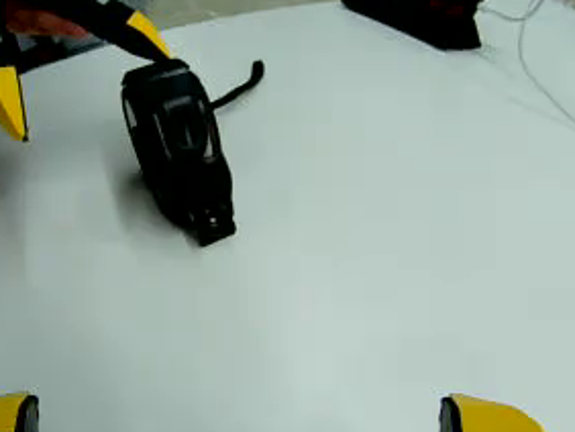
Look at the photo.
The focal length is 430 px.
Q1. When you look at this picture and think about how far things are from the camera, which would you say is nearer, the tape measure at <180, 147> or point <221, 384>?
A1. Point <221, 384>.

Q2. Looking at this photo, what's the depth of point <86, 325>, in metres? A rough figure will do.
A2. 0.21 m.

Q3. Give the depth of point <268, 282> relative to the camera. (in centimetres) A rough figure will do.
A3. 23 cm.

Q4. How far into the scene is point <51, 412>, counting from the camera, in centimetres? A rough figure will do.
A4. 17 cm.

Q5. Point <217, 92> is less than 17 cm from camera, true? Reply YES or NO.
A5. NO.

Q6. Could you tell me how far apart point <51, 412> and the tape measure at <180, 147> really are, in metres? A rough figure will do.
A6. 0.15 m.

